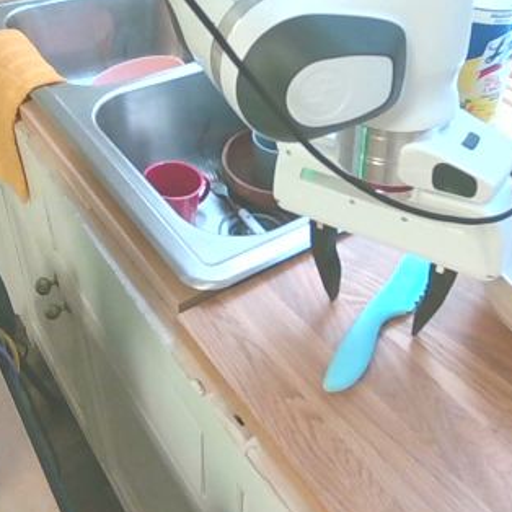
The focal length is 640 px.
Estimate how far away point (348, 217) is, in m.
0.534
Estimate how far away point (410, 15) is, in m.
0.391
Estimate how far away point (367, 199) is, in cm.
51.3
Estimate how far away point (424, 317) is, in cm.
54.8
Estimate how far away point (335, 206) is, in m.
0.537
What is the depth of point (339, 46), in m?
0.368
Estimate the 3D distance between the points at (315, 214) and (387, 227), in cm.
6.6
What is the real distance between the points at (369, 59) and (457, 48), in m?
0.075
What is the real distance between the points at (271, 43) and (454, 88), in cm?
15.0
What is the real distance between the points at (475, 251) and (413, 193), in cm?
6.2
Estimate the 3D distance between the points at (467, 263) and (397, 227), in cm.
5.8
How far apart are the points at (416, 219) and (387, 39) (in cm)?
17.0
